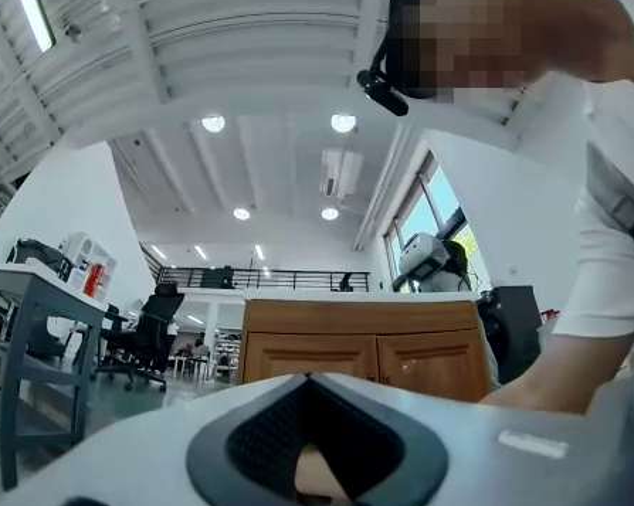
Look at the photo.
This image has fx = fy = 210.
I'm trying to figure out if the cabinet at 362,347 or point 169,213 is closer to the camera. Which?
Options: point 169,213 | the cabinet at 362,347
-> the cabinet at 362,347
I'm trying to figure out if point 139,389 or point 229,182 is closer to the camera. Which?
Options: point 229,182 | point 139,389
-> point 139,389
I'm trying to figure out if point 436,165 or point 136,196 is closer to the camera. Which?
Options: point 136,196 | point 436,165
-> point 436,165
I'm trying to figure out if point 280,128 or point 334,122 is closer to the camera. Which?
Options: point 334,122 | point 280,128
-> point 334,122
